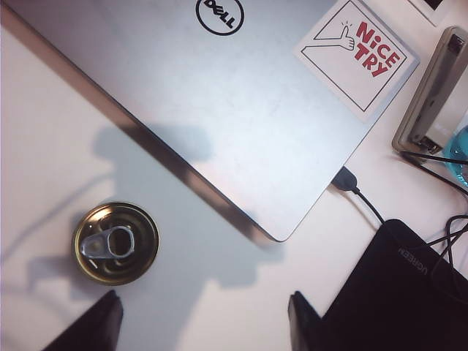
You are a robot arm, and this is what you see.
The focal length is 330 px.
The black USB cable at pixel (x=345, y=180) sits 28.8 centimeters from the camera.
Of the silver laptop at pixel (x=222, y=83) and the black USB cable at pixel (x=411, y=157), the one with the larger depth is the black USB cable.
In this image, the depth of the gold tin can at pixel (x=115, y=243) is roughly 22.0 centimeters.
